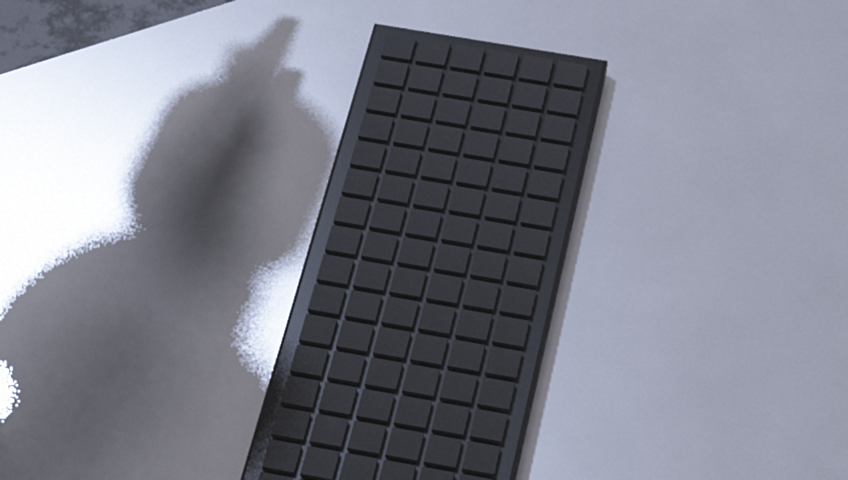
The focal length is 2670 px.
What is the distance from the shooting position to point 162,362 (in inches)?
53.24

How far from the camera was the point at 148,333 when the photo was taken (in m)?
1.363

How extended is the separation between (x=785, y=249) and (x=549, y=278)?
12.8 cm

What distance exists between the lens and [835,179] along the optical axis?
4.659 ft

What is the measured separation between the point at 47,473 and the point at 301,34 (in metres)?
0.306

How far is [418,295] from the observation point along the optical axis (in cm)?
135.6

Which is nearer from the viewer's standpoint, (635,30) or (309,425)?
(309,425)

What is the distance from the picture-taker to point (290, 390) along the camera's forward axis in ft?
4.337

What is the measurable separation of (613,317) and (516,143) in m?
0.112

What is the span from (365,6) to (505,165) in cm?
14.7

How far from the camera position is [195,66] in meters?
1.467

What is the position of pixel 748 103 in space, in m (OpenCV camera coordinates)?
(0.176, -0.074, 1.451)

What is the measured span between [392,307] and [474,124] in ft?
0.412

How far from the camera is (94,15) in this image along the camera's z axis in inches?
99.53

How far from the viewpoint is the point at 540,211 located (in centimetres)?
138.7

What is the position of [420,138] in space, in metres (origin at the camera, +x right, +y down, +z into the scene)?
(-0.002, -0.054, 1.415)

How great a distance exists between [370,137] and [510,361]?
0.522 ft

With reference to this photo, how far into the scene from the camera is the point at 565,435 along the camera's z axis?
4.351 feet

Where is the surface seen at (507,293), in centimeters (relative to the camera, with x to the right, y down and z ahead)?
(4.2, 2.7, 135.6)
